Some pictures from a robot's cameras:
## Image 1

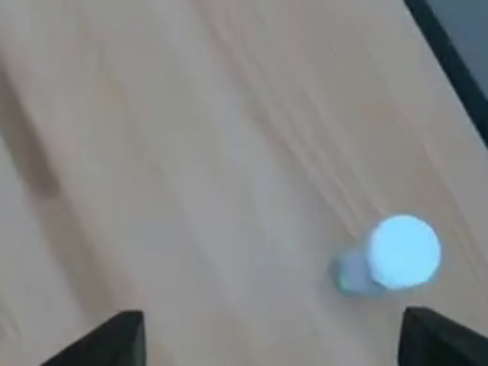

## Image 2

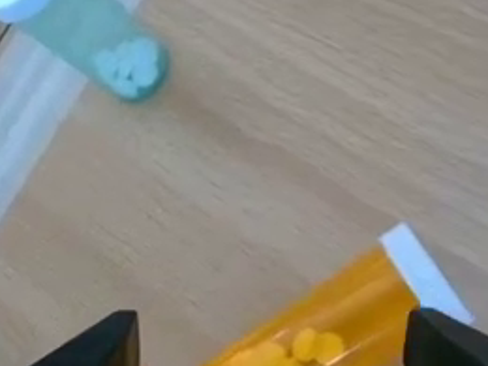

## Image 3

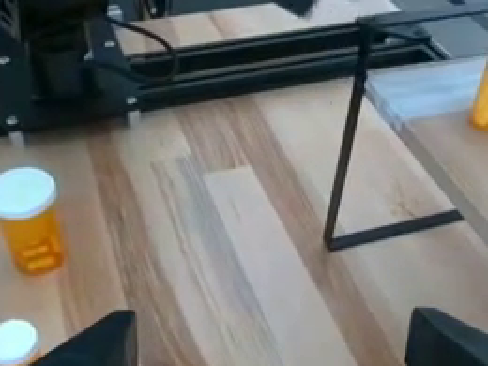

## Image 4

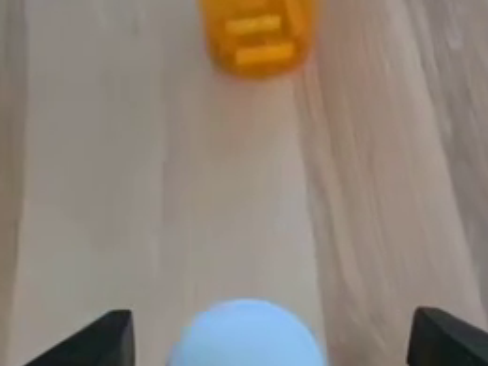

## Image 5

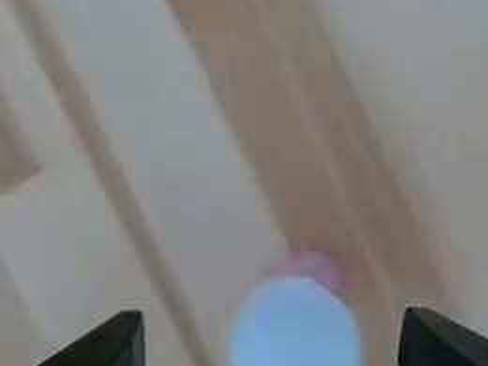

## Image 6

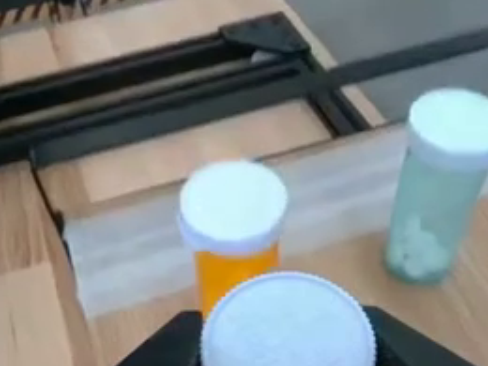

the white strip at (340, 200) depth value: 23.0 cm
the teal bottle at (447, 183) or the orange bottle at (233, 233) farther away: The teal bottle
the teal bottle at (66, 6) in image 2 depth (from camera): 15.5 cm
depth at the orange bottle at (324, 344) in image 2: 14.1 cm
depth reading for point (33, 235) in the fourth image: 18.1 cm
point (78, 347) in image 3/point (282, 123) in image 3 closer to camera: Point (78, 347) in image 3
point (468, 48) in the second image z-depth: 16.2 cm
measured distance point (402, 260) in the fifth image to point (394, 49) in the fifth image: 5.9 cm
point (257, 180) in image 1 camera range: 28.8 cm
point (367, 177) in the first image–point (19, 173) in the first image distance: 24.7 cm
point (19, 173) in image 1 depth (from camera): 41.8 cm
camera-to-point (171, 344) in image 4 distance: 16.2 cm
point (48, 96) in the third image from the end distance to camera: 20.9 cm
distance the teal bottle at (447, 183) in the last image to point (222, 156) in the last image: 30.5 cm
